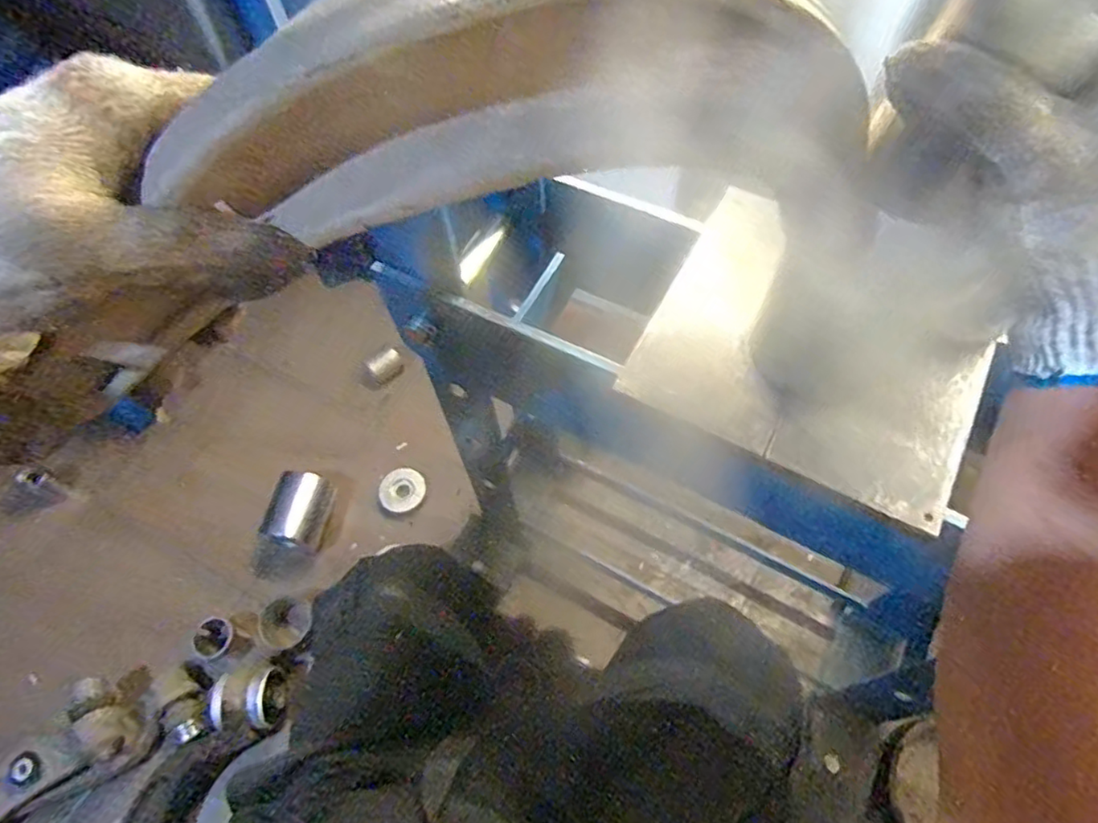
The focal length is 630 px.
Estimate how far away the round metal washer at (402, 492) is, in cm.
101.0
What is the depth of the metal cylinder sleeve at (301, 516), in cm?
96.1
